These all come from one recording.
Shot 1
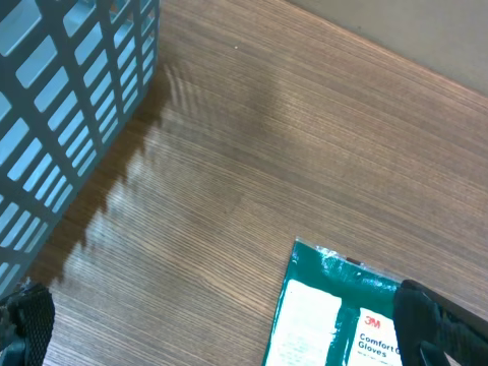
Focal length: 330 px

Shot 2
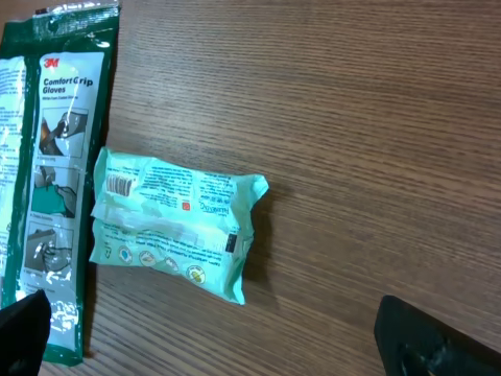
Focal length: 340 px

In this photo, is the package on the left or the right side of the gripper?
left
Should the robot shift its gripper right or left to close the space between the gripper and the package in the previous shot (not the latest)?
right
